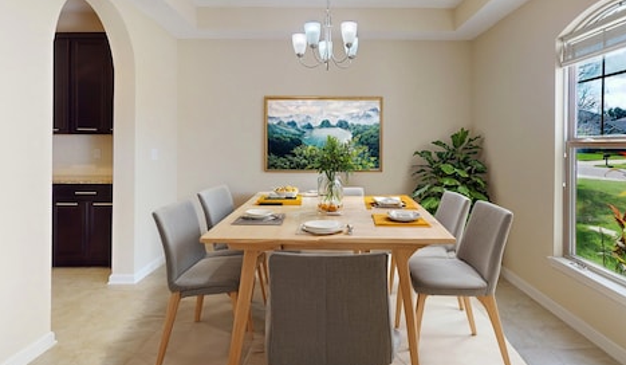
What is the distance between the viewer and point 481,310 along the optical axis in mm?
3025

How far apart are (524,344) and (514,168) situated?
168 cm

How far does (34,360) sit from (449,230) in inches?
108

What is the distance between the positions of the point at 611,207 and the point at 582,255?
0.49 metres

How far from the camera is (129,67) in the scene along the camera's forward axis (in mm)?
3586

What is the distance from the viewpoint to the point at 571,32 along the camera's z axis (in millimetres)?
2744

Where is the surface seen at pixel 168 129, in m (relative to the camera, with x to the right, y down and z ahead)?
(-1.58, -0.59, 4.42)

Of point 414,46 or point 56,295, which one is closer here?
point 56,295

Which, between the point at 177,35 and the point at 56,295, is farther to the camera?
the point at 177,35

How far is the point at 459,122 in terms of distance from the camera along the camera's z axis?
455 cm

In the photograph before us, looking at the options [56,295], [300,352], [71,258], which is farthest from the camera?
[71,258]

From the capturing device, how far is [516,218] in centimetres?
361

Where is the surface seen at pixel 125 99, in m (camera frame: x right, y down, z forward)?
(-1.68, -0.75, 3.61)

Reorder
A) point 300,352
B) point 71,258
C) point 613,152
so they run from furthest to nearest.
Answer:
point 71,258 > point 613,152 > point 300,352

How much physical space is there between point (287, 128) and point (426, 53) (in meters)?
1.84

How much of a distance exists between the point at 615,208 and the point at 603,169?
10.6 inches

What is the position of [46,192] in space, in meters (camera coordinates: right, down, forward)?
(-1.65, 0.06, 2.54)

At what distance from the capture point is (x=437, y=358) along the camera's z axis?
7.73 ft

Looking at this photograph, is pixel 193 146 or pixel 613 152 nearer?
pixel 613 152

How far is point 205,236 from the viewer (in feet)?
6.77

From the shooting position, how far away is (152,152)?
4022mm

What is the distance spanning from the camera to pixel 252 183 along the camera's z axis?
185 inches

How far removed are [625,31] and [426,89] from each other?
2.36 m
